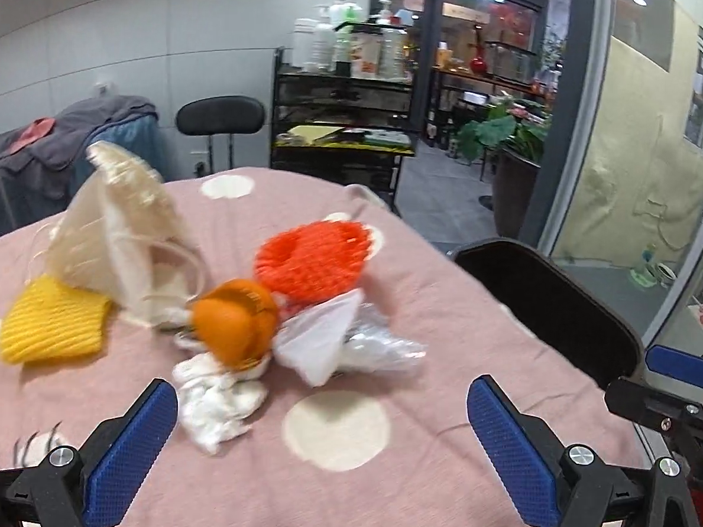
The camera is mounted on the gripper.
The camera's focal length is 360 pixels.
Identify whichever of the orange peel and the pink spotted bed cover lies farther from the camera.
Answer: orange peel
Can you estimate how wide the orange peel actually is, in centimeters? Round it. Leave out the unit.
Answer: 6
Compute the norm of the vector from the bin @ (559, 308) to the crumpled white tissue @ (215, 405). (Unit: centimeters) Round it. Leave out the unit.
Answer: 50
Can you tell how far the crumpled white tissue is from the camera, in centimeters? Round it. Leave out the unit.
Answer: 21
Can you tell me whether the beige cloth bag or the bin is closer to the camera?
Answer: beige cloth bag
